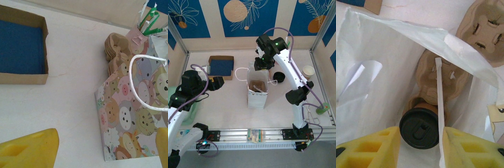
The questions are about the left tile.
the paper bag near (x=139, y=115) horizontal side vs hand - Right.
the paper bag near (x=139, y=115) depth along approach from fingertips - 15 centimetres.
